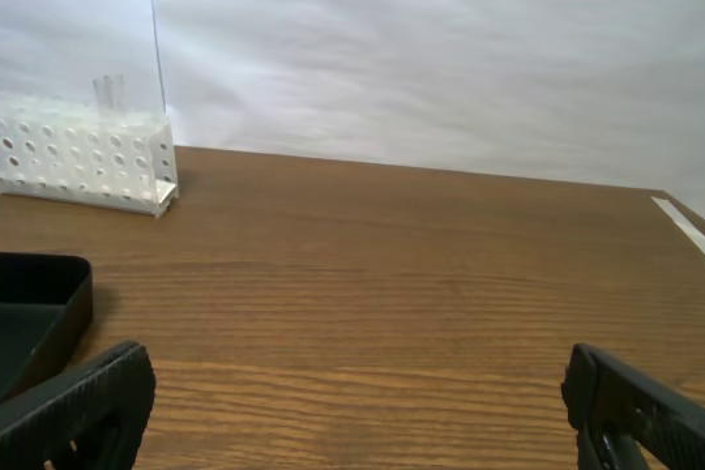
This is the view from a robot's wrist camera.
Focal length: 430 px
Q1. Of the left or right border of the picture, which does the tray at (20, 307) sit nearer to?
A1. left

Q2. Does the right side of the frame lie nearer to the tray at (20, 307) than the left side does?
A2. no

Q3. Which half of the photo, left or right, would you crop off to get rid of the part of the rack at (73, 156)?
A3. left

